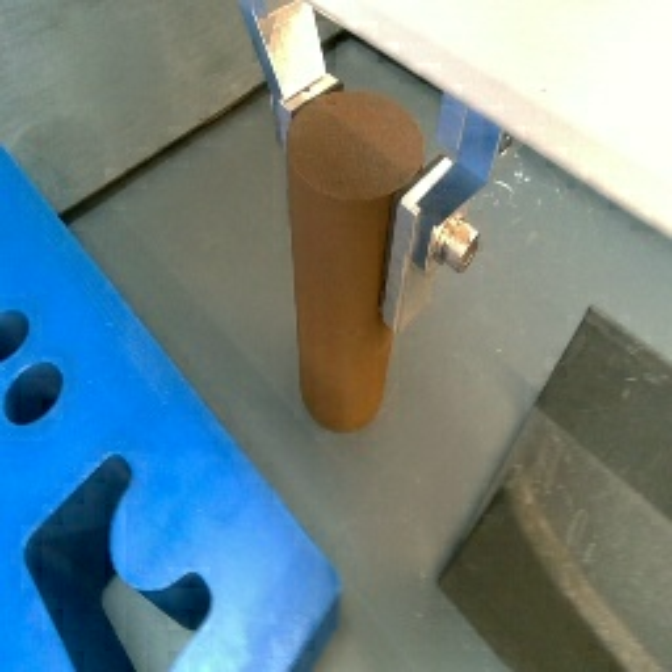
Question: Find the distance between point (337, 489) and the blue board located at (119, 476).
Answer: Approx. 8.5 centimetres.

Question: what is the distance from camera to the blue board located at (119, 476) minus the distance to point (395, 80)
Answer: Approx. -19.3 centimetres.

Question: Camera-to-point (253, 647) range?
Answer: Approx. 10.5 centimetres.

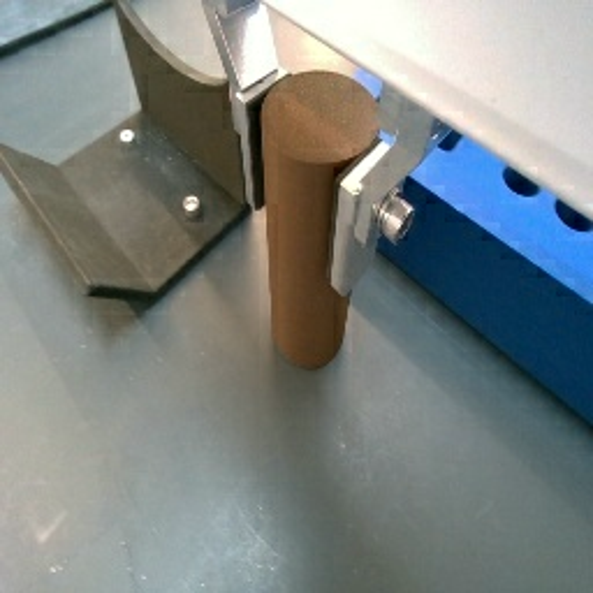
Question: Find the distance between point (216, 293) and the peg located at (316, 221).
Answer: Approx. 10.1 centimetres.

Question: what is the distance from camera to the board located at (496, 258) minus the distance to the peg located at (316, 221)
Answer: Approx. 4.3 centimetres.

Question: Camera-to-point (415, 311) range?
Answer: Approx. 20.6 centimetres.

